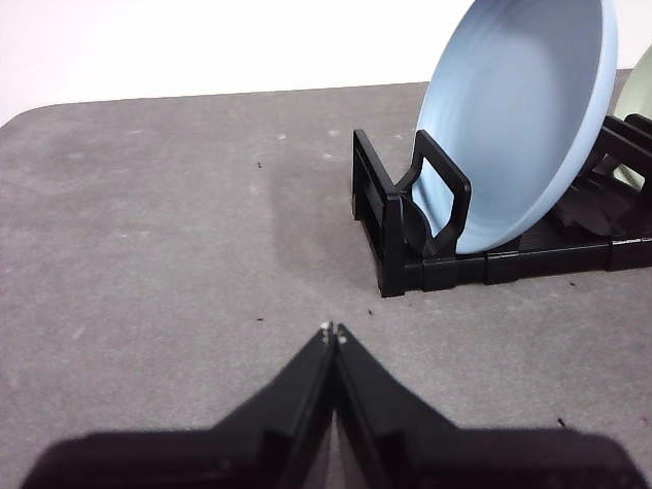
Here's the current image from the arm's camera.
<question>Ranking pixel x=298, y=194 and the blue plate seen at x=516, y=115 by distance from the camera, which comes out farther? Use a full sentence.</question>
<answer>Of pixel x=298, y=194 and the blue plate seen at x=516, y=115, the more remote from the camera is pixel x=298, y=194.</answer>
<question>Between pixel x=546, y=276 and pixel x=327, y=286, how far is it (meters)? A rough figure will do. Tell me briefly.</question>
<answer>Straight-line distance, pixel x=327, y=286 to pixel x=546, y=276: 0.16 meters.</answer>
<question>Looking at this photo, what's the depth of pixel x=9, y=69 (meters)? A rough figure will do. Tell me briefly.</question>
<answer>Pixel x=9, y=69 appears at a camera distance of 0.68 meters.</answer>
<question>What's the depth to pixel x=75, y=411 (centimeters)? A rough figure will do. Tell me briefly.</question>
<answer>Pixel x=75, y=411 lies at roughly 25 centimeters from the camera.</answer>
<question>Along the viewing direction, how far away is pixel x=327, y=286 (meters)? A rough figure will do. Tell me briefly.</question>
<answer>The camera sees pixel x=327, y=286 at a depth of 0.33 meters.</answer>
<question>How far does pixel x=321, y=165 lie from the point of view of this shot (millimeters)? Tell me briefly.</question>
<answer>Pixel x=321, y=165 has a depth from the camera of 506 millimeters.</answer>
